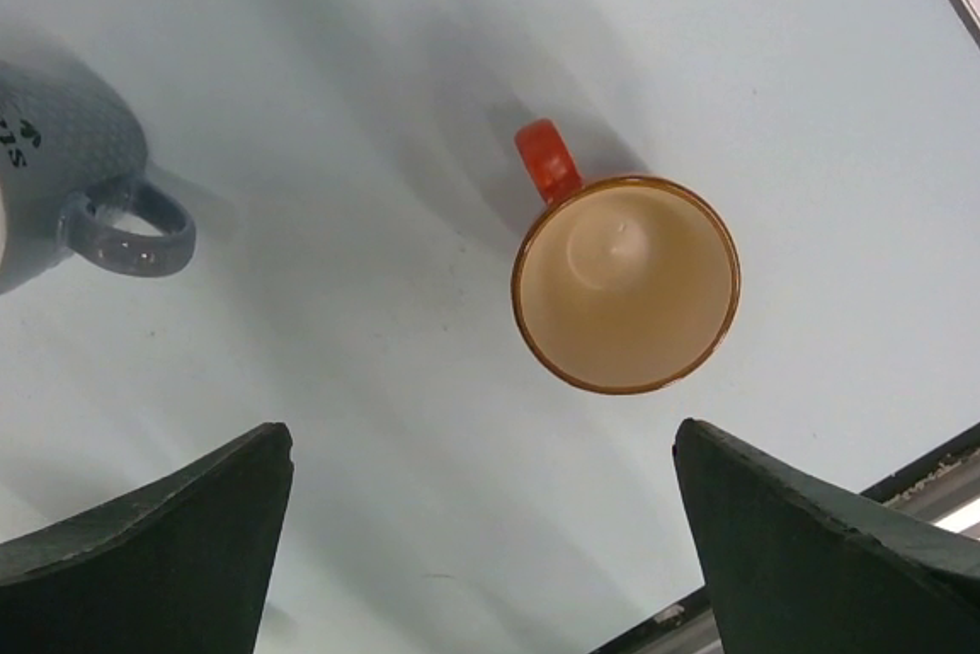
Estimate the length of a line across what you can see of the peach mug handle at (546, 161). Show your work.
Real size ≈ 1.2 cm
Edges: (529, 171), (566, 150)
Apparent size = sqrt((566 - 529)^2 + (171 - 150)^2) = 43 px
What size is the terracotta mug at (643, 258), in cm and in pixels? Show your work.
Real size ≈ 6.1 cm
Edges: (518, 255), (737, 261)
Apparent size = sqrt((737 - 518)^2 + (261 - 255)^2) = 219 px
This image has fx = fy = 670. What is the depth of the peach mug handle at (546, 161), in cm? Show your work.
Distance from the camera = focal length * real size / apparent size = 670 * 1.2 / 43 = 18.7 cm
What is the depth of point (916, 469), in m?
0.27
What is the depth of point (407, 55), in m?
0.22
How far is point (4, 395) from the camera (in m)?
0.29
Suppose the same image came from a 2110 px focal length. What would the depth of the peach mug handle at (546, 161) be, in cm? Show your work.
Distance from the camera = focal length * real size / apparent size = 2110 * 1.2 / 43 = 58.9 cm
